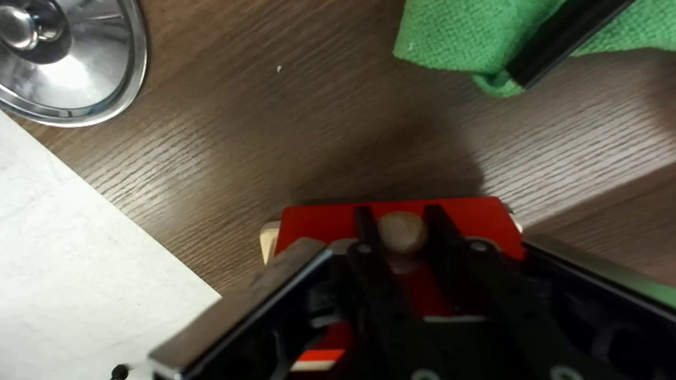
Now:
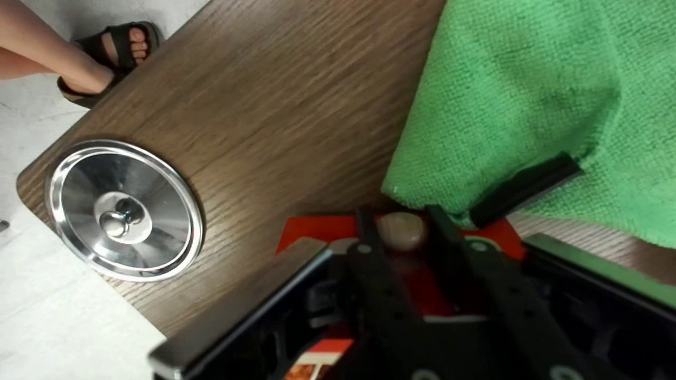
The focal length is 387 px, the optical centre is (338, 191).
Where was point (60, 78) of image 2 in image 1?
out of view
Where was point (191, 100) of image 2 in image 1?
out of view
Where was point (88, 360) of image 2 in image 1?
[46, 290]
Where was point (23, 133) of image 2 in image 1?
out of view
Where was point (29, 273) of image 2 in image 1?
out of view
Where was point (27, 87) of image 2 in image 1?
out of view
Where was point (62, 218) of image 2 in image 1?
out of view
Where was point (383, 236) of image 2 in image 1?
on the gripper
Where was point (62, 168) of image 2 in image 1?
out of view
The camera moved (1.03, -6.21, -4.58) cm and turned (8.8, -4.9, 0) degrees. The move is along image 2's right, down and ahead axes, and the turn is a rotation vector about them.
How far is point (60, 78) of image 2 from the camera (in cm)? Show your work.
Same point in image 1: out of view, so can't triangulate
Depth by eye ~ 83.1 cm
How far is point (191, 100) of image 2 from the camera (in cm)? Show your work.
Same point in image 1: out of view, so can't triangulate
Depth by eye ~ 20.8 cm
